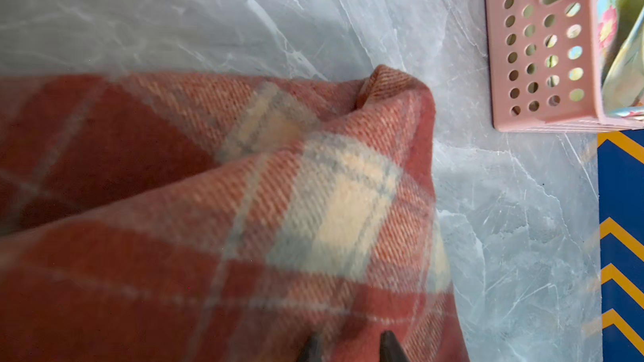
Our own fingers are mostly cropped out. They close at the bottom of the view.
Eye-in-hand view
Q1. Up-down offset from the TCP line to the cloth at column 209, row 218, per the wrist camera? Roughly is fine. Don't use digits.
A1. up by fifty-two millimetres

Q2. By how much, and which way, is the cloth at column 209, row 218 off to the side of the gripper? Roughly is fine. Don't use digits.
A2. left by thirty-six millimetres

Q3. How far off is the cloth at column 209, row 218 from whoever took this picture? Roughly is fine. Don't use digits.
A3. sixty-eight millimetres

